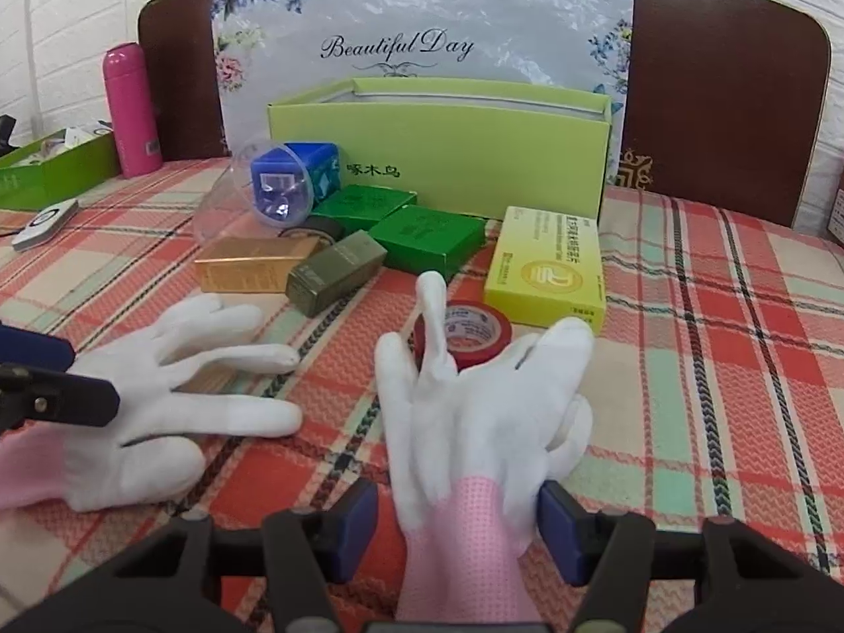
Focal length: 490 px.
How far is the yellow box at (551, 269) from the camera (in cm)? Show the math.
Real span ≈ 6.5 cm
Endpoints: (493, 261), (603, 277)
Apparent span = √((603 - 493)² + (277 - 261)²) = 111 px
Distance = focal length × real span / apparent span = 490 × 6.5 / 111 = 28.7 cm
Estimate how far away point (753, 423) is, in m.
0.214
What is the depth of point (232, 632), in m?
0.052
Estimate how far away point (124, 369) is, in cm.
18.6
